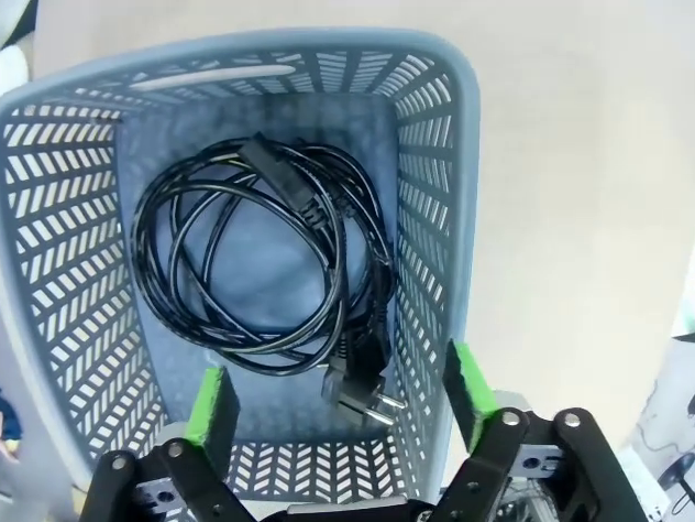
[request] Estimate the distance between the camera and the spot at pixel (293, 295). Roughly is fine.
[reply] about 29 centimetres
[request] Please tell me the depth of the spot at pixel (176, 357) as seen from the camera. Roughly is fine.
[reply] about 30 centimetres
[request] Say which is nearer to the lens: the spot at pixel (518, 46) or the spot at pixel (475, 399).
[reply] the spot at pixel (475, 399)
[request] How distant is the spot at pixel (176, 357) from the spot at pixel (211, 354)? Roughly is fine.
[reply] about 3 centimetres
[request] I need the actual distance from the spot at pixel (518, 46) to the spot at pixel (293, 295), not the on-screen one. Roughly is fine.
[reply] about 24 centimetres
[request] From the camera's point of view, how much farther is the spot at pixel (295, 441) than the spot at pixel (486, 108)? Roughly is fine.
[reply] about 8 centimetres
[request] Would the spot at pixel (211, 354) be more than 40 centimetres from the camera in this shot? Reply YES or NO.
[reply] NO
